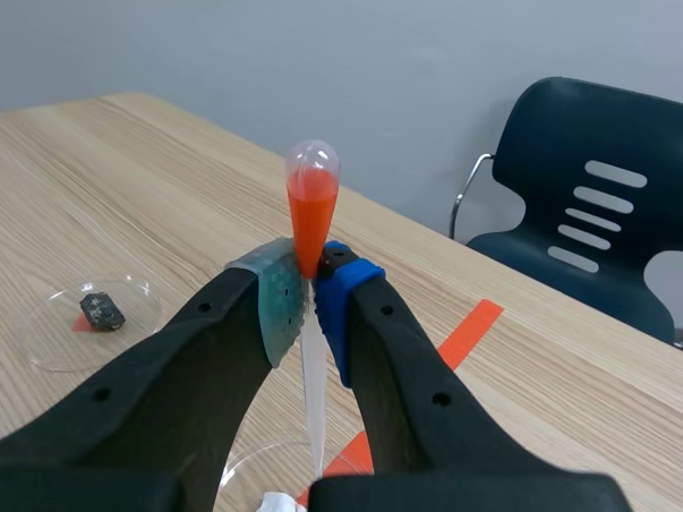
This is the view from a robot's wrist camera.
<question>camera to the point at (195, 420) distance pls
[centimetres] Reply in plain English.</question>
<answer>The depth of the point at (195, 420) is 7.4 cm.</answer>
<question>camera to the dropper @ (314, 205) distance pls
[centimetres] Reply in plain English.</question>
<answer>The depth of the dropper @ (314, 205) is 8.6 cm.</answer>
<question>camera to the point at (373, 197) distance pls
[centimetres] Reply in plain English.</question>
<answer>The depth of the point at (373, 197) is 110.4 cm.</answer>
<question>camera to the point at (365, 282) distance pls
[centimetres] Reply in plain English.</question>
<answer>The depth of the point at (365, 282) is 9.6 cm.</answer>
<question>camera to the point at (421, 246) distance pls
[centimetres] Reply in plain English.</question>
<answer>The depth of the point at (421, 246) is 44.0 cm.</answer>
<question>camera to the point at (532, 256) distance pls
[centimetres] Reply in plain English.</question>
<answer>The depth of the point at (532, 256) is 95.8 cm.</answer>
